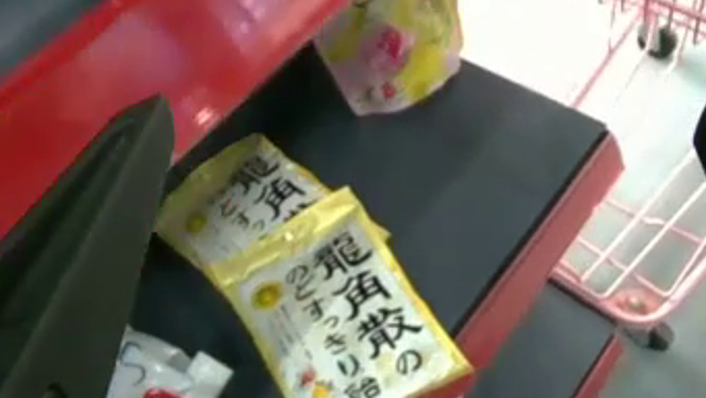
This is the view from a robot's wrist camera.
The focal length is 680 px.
The point at column 67, row 63 nearer to the lens than the point at column 319, row 231? Answer: Yes
how far away is the point at column 599, row 336 from the camera in this shot
(Unit: centimeters) Number only. Answer: 89.8
Along the viewing direction, how far away is the point at column 313, row 224 in centimeters? Number only. Answer: 58.2
Estimate the distance between the camera and the point at column 46, row 115. (Unit: centimeters) Number only. Answer: 15.5
need distance the point at column 17, row 287 to the point at column 319, row 231
(Unit: centimeters) Number only. Answer: 49.1
